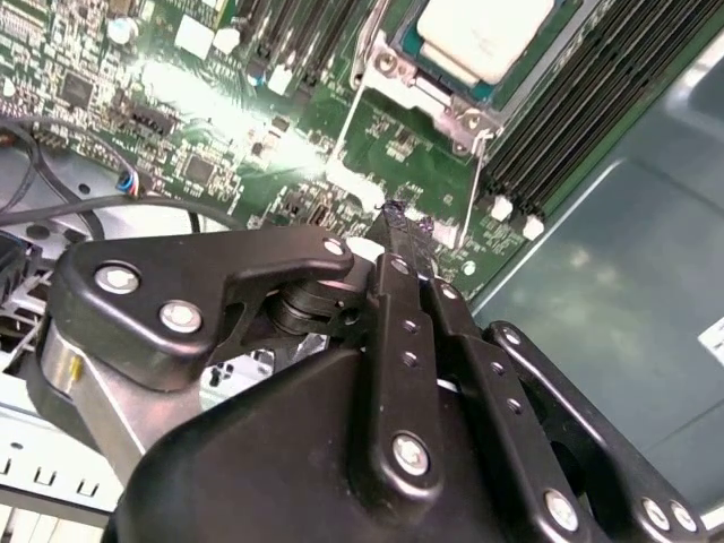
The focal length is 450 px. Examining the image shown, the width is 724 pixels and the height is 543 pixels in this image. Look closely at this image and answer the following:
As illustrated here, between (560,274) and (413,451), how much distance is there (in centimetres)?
17.4

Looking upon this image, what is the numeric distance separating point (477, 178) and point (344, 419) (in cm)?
17.1

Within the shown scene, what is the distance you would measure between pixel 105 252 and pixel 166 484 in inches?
1.60

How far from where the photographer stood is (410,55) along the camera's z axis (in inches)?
7.23

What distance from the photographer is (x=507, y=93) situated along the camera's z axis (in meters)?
0.20

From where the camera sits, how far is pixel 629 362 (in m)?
0.16

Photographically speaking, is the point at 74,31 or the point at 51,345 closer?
the point at 51,345

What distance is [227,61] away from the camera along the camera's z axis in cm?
18.7

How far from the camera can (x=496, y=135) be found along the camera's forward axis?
0.20m

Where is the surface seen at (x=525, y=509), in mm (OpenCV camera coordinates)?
(24, 34, 64)

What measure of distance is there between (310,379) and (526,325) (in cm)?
16.6

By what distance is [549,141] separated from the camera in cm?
20.8

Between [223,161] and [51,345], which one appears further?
[223,161]

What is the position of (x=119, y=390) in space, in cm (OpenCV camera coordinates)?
(-3.6, 1.8, 6.6)

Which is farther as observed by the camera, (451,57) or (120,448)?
(451,57)

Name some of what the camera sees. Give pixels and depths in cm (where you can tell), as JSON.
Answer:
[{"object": "silvery cpu cover", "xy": [393, 69], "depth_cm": 18.5}, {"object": "thin wire locking lever", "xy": [477, 173]}]

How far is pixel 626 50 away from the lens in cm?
18.8

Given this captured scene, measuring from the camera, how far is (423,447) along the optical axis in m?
0.06
